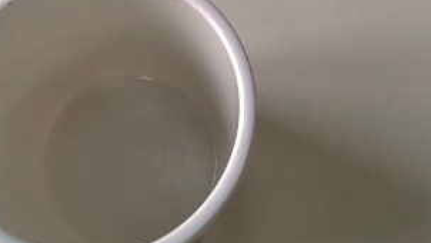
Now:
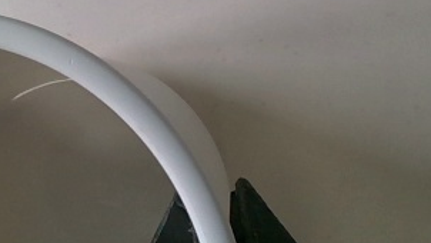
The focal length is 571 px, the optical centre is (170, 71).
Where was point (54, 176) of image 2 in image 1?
[74, 146]
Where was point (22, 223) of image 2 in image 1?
[45, 175]
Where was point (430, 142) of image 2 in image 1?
[324, 150]
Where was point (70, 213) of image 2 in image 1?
[81, 172]
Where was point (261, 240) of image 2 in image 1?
on the gripper
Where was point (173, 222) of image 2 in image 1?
on the gripper
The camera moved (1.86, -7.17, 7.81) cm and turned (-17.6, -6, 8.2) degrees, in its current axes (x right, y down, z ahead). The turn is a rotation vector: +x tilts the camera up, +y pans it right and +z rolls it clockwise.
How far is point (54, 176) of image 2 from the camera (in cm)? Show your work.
In image 1: (74, 146)
Lens distortion: small
With the camera's turn undone = (74, 146) rotated by (17.6, 6, -8.2) degrees = (134, -22)
Disparity in y = -22 − 176 = -198 px
Pixels from centre = -22 − 71 = -93 px
Depth = (focal length × move down − pixels from centre × move ahead) / disparity = (571 × (-7.17) − (-93) × 7.81) / (-198) = (-4094.07 − (-726.33)) / (-198) = -3367.74 / (-198) = 17.0 cm
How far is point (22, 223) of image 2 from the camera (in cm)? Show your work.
In image 1: (45, 175)
Lens distortion: small
With the camera's turn undone = (45, 175) rotated by (17.6, 6, -8.2) degrees = (111, 10)
Disparity in y = 10 − 223 = -213 px
Pixels from centre = 10 − 71 = -61 px
Depth = (focal length × move down − pixels from centre × move ahead) / disparity = (571 × (-7.17) − (-61) × 7.81) / (-213) = (-4094.07 − (-476.41)) / (-213) = -3617.66 / (-213) = 17.0 cm
